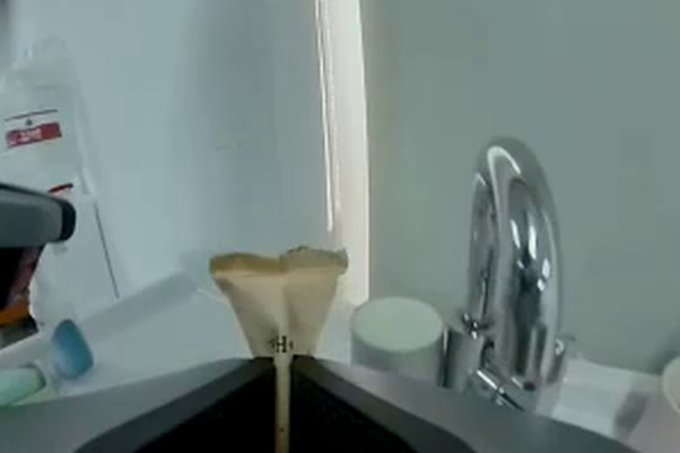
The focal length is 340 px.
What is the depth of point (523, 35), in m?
0.338
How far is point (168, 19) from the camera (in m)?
0.547
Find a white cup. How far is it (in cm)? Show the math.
Location: (397, 335)
Edge pixels: (350, 324), (442, 345)
Span in pixels = √((442 - 350)² + (345 - 324)²) = 94 px
Physical span ≈ 7.9 cm
Distance from the camera = focal length × physical span / span in pixels = 340 × 7.9 / 94 = 28.6 cm
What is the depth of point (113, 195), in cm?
94.0
